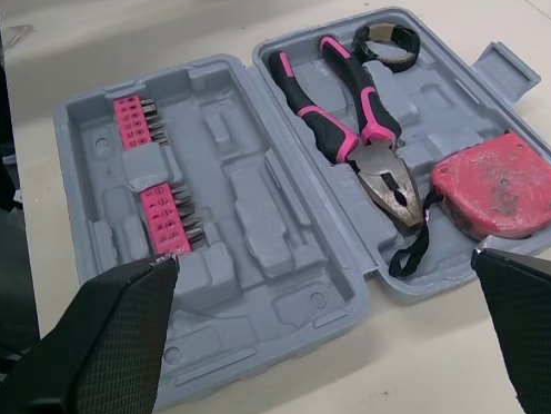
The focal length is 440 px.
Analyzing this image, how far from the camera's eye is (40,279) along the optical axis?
0.224m

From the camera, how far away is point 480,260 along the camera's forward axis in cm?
9.5

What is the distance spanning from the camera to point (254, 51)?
0.969 ft

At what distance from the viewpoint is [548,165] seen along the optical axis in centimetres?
22.2

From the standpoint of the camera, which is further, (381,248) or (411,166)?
(411,166)

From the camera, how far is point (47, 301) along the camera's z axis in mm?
217

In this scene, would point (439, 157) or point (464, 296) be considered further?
point (439, 157)

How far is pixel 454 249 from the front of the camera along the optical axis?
21.5cm

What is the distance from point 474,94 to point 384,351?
0.549 feet

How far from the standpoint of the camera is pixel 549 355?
0.071 metres

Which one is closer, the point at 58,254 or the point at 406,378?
the point at 406,378

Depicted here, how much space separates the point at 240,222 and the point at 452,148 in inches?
4.88

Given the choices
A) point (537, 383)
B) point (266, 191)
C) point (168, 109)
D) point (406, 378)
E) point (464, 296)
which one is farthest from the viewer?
point (168, 109)

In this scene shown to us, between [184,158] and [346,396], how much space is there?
155 millimetres

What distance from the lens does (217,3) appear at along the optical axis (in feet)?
1.206

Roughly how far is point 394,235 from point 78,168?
17.5cm

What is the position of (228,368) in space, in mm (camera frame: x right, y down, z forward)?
(-19, 67, 178)

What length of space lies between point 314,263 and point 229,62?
0.496ft

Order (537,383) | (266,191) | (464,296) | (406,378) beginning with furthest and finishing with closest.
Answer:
(266,191) > (464,296) > (406,378) > (537,383)

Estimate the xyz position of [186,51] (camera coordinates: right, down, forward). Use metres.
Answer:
(-0.066, -0.114, 0.329)

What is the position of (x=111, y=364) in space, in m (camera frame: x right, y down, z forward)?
(-0.025, 0.024, 0.066)

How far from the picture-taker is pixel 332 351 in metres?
0.196

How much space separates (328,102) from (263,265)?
0.414ft
